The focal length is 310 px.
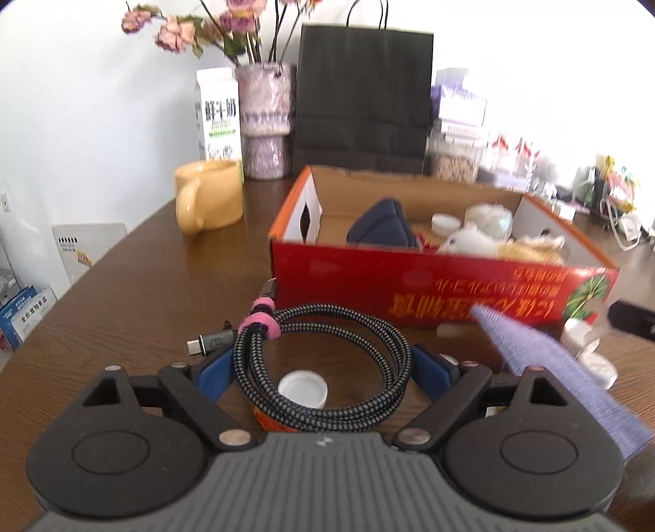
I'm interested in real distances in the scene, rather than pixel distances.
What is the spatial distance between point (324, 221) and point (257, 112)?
11.24 inches

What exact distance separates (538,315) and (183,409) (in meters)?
0.28

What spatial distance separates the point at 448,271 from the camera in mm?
204

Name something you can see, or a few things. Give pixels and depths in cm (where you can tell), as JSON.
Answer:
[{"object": "red box", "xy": [430, 282], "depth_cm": 21.0}, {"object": "white cap", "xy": [302, 388], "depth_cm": 17.7}, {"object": "coiled braided cable", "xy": [323, 368]}, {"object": "counter", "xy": [134, 303], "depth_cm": 25.3}]

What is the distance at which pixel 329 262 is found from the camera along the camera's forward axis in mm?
206

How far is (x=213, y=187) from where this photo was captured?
0.36 m

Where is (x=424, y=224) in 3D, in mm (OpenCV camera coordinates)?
(142, -70, 420)

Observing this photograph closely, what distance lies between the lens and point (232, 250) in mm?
344

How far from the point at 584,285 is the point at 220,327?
0.32 meters

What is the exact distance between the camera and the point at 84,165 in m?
0.69

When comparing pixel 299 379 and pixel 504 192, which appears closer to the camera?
pixel 299 379

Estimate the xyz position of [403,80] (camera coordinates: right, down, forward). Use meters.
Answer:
(0.146, -0.359, 0.476)

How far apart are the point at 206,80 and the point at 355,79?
0.28 meters

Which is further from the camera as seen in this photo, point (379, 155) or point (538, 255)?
point (379, 155)

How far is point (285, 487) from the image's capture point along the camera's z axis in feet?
0.14

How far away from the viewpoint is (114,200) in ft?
2.48

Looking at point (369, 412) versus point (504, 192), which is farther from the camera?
point (504, 192)

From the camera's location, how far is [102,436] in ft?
0.15
